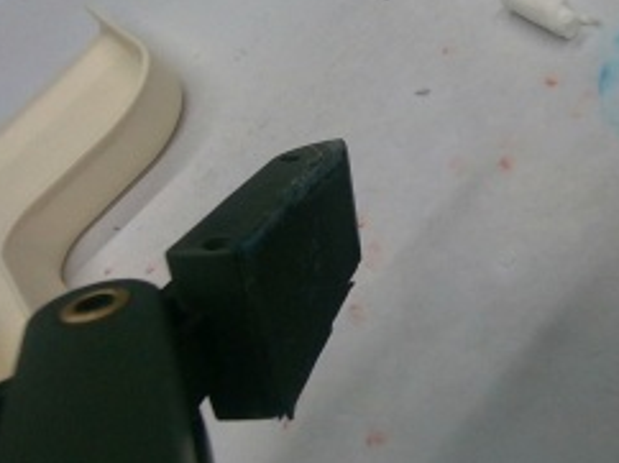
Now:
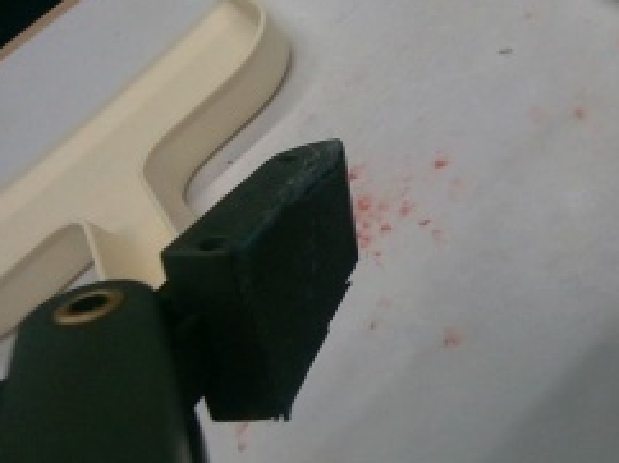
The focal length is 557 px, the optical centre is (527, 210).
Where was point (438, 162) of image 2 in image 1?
hidden
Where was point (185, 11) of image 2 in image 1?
[62, 46]
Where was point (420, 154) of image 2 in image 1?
hidden
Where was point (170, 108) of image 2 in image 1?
[44, 165]
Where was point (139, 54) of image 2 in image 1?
[7, 98]
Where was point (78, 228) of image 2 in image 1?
out of view
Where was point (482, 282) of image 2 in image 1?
[406, 367]
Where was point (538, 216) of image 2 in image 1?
[465, 285]
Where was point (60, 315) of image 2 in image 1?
on the gripper
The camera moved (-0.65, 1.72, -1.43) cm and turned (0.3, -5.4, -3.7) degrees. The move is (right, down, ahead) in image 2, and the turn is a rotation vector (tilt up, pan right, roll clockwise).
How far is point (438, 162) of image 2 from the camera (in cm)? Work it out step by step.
In image 1: hidden, so can't triangulate
Estimated depth ~ 17.5 cm
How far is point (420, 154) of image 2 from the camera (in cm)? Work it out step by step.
In image 1: hidden, so can't triangulate
Estimated depth ~ 17.9 cm
